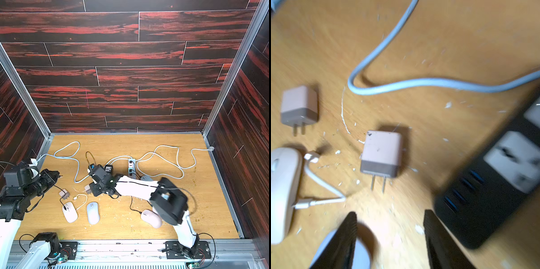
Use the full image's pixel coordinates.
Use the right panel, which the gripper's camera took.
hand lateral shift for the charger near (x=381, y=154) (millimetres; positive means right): -10
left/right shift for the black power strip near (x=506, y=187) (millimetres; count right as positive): +90
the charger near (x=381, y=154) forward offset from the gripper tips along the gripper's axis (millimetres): 67
